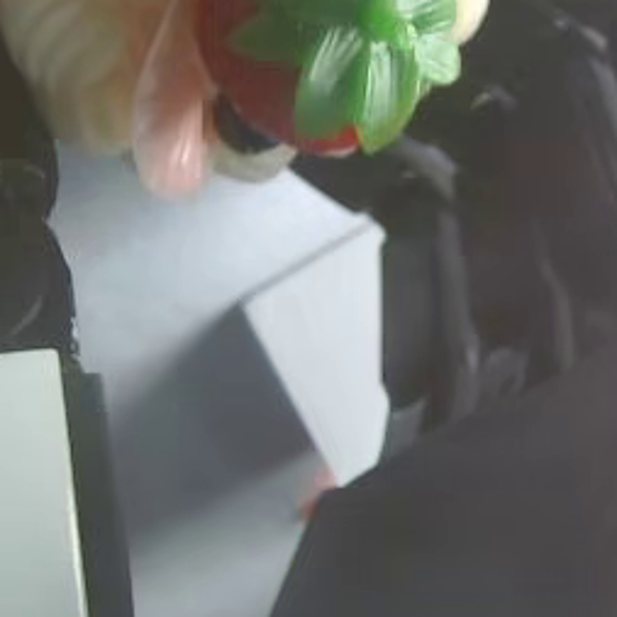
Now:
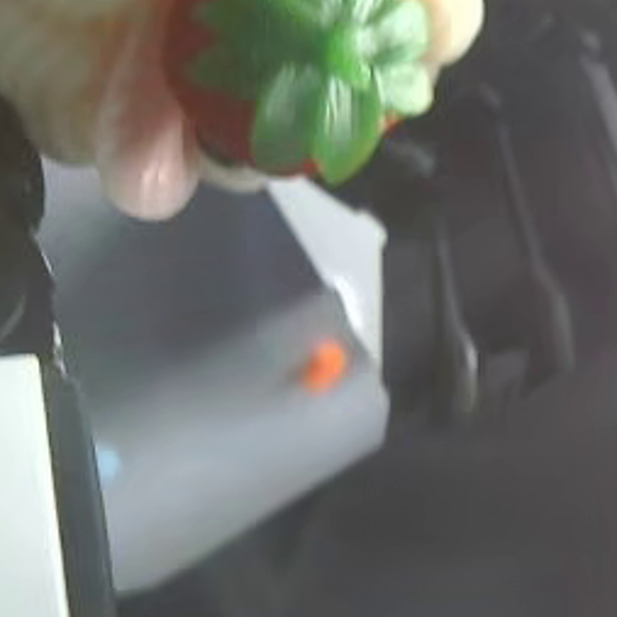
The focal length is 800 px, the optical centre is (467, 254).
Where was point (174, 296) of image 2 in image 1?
[182, 461]
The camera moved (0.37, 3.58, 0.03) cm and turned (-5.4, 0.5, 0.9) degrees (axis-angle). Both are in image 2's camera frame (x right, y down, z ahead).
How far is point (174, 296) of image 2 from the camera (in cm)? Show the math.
In image 1: (182, 461)
Lens distortion: small
Without the rotation = (182, 461) rotated by (5.4, -0.5, -0.9) degrees = (182, 387)
Parallax in y = 387 - 296 = 91 px
Pixels from centre = 387 - 254 = 133 px
Depth = (focal length × move down - pixels from centre × move ahead) / parallax = (800 × 3.58 - 133 × 0.03) / 91 = (2864 - 3.99) / 91 = 2860.01 / 91 = 31.4 cm
